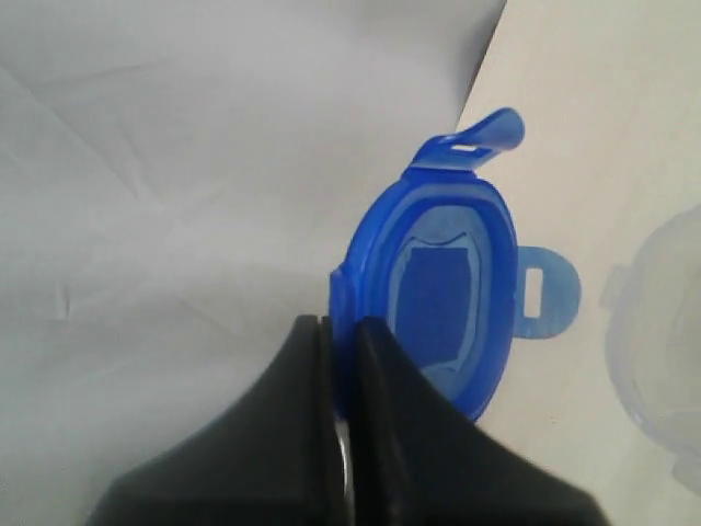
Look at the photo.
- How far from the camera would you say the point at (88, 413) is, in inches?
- 15.4 inches
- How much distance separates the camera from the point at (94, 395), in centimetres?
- 39.0 centimetres
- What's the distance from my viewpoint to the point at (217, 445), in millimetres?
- 66 millimetres
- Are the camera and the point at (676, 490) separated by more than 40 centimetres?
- No
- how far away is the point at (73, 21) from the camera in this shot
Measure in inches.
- 12.4 inches
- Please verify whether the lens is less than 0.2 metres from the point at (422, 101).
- No
